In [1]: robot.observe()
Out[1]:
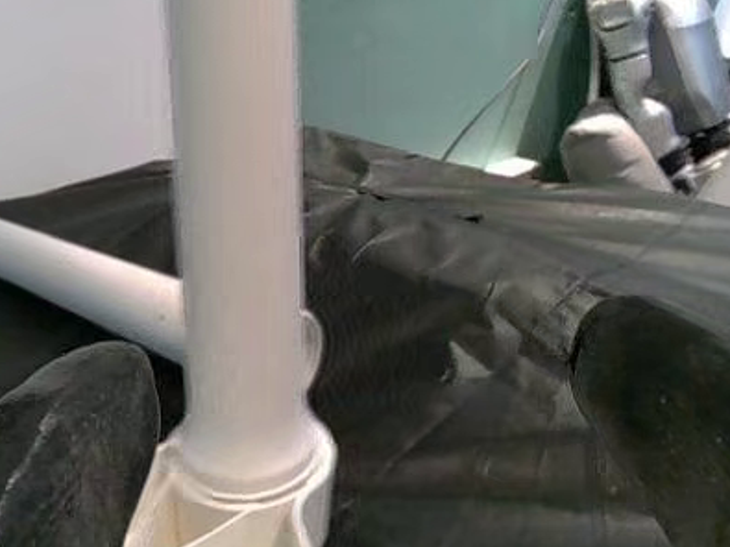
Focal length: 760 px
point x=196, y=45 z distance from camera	19.5 cm
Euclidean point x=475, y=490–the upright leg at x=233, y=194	14.6 cm
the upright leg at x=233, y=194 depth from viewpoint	21.3 cm
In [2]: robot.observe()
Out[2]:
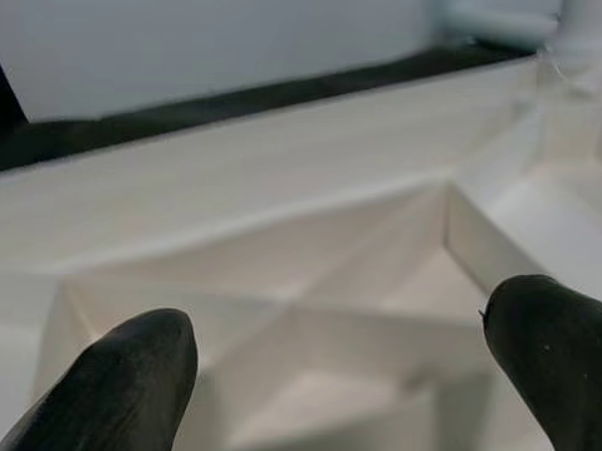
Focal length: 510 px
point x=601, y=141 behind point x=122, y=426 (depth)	23.6 cm
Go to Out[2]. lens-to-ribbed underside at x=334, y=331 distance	18.9 cm
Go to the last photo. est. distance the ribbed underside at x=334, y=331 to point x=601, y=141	21.7 cm
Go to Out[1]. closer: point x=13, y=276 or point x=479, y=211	point x=13, y=276
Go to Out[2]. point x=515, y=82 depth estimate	33.7 cm
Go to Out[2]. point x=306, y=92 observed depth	48.6 cm
